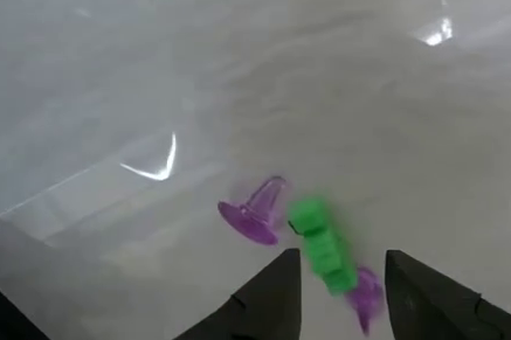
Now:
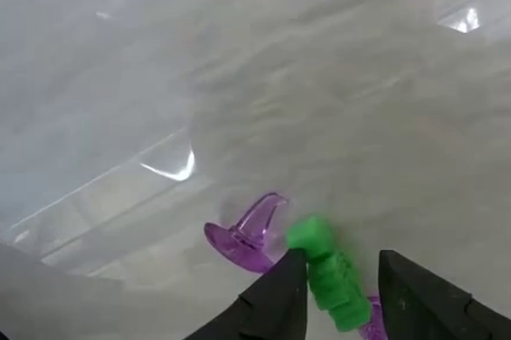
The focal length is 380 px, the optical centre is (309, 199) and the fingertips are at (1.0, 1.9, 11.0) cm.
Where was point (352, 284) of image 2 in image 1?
[343, 255]
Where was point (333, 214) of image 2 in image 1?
[328, 196]
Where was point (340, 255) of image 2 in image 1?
[333, 230]
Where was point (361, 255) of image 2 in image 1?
[352, 231]
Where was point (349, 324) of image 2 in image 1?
[339, 287]
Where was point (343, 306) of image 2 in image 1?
[334, 273]
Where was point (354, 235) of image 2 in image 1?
[346, 214]
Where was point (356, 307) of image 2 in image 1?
[346, 274]
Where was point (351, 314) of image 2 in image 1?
[341, 279]
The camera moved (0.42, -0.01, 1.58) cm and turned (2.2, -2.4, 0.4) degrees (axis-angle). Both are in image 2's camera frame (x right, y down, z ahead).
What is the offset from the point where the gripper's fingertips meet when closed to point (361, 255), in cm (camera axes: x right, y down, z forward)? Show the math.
In image 1: (352, 231)
Lens distortion: small
With the camera's turn undone = (352, 231) rotated by (-2.2, 2.4, -0.4) degrees = (369, 246)
Shift in y = 246 − 255 = -9 px, too small to triangulate
Estimated depth ≈ 11.6 cm
Right of the camera = (x − centre x) × depth ÷ focal length = (361 − 309) × 11.6 ÷ 380 = 1.6 cm
Down from the camera = (y − centre y) × depth ÷ focal length = (255 − 199) × 11.6 ÷ 380 = 1.7 cm
From the fingertips = (right, down, depth) − fingertips = (1.6, 1.7, 11.6) − (1.0, 1.9, 11.0) = (0.6, -0.2, 0.6) cm
Between the fingers? maybe
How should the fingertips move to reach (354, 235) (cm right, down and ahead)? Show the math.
In image 1: (346, 214)
Lens distortion: small
With the camera's turn undone = (346, 214) rotated by (-2.2, 2.4, -0.4) degrees = (362, 228)
Shift in x = 362 − 354 = 8 px, too small to triangulate
Estimated depth ≈ 11.4 cm
Right of the camera = (x − centre x) × depth ÷ focal length = (354 − 309) × 11.4 ÷ 380 = 1.4 cm
Down from the camera = (y − centre y) × depth ÷ focal length = (235 − 199) × 11.4 ÷ 380 = 1.1 cm
From the fingertips = (right, down, depth) − fingertips = (1.4, 1.1, 11.4) − (1.0, 1.9, 11.0) = (0.4, -0.8, 0.4) cm
Between the fingers? maybe
